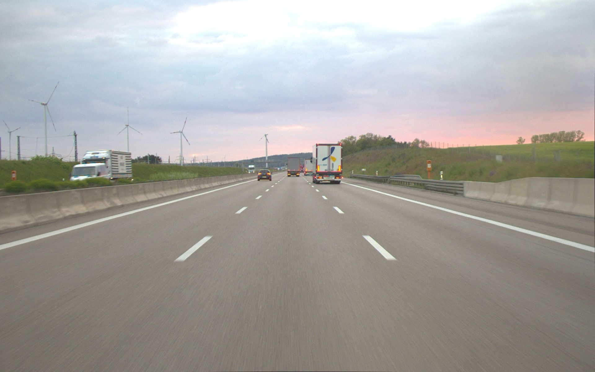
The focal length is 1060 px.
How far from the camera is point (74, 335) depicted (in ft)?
30.6

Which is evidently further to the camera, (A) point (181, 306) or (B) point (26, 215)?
(B) point (26, 215)

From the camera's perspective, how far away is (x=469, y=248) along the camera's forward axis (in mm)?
19454

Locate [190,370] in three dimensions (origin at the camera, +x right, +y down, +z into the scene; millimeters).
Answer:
(-766, 1367, 7747)

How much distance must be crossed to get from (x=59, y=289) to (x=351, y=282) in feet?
12.1

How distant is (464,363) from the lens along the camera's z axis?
320 inches

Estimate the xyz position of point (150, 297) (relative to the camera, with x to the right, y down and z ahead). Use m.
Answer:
(-1.63, 1.29, 11.92)

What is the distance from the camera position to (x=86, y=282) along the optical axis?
1357 centimetres

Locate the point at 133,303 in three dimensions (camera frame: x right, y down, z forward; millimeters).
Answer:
(-1759, 1303, 11532)

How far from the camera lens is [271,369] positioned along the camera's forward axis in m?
7.84

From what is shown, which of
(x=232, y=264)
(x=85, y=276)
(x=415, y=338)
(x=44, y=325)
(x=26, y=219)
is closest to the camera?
(x=415, y=338)

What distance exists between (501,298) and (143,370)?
5.65 metres

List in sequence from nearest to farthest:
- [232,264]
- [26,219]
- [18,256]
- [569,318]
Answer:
[569,318]
[232,264]
[18,256]
[26,219]

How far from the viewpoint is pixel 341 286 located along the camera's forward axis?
1330cm

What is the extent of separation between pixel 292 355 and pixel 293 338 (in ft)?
2.47

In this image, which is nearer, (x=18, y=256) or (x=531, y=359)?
(x=531, y=359)

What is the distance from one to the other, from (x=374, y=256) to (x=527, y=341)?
28.3ft

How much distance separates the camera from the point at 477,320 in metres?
10.5

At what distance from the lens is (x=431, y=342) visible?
9.07 m

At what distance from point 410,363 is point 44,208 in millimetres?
21097

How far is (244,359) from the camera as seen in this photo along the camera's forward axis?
8231 millimetres

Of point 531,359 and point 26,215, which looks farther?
point 26,215

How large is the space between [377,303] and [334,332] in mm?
2064
